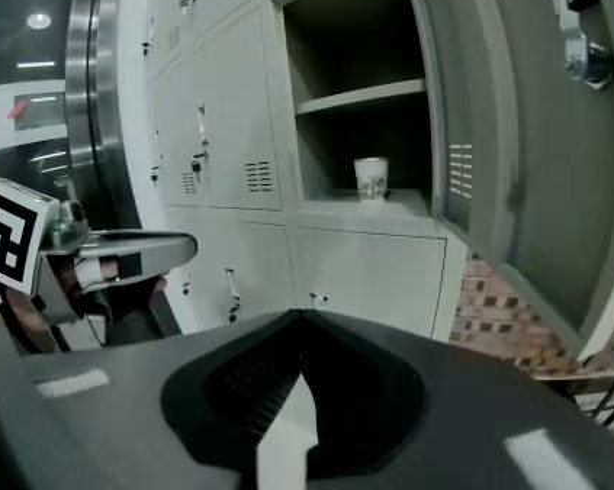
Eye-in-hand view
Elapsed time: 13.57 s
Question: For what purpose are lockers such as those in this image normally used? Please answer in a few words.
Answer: Storing personal belongings securely

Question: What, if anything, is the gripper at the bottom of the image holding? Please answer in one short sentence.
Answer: The gripper does not appear to be holding anything.

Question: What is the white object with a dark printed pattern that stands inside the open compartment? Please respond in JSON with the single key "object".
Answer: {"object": "cup"}

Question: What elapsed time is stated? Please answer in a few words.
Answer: 13.57 s

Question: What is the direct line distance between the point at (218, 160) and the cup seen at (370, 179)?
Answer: The actual distance between the point at (218, 160) and the cup seen at (370, 179) is close to 34.8cm.

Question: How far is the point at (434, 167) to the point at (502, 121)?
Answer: The direct distance between the point at (434, 167) and the point at (502, 121) works out to 14.7cm.

